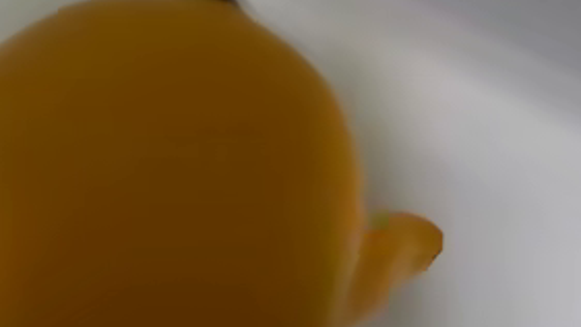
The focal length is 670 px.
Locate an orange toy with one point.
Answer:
(102,245)

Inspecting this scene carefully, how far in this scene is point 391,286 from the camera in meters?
0.19

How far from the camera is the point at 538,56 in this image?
229 millimetres

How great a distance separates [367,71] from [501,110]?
4.5 centimetres

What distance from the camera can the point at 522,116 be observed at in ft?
0.72

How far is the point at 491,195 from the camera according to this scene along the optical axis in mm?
208

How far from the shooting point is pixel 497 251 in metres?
0.20

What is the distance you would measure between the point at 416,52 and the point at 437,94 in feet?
0.05

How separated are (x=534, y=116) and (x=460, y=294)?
0.212ft

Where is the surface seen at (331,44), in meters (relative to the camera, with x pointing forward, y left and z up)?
(0.222, -0.013, 0.040)

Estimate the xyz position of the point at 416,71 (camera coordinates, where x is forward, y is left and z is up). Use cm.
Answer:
(22.2, -4.1, 3.0)

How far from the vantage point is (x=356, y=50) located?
0.22m

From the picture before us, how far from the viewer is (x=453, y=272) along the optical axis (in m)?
0.20

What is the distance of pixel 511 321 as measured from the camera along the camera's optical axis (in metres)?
0.20
